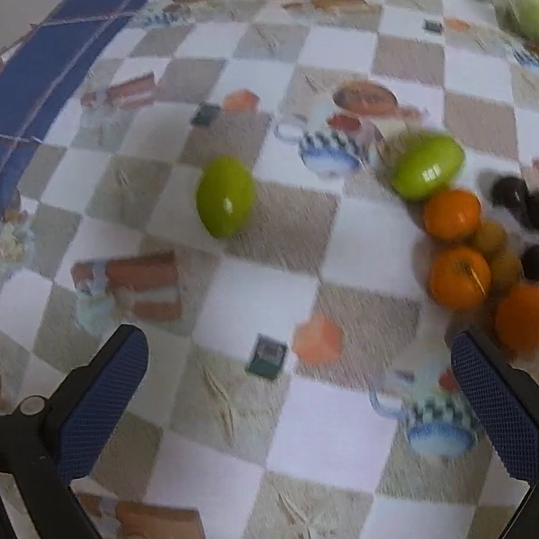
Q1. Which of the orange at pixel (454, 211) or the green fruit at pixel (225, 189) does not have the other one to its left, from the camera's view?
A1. the green fruit

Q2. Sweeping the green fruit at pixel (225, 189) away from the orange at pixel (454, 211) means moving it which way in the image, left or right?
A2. left

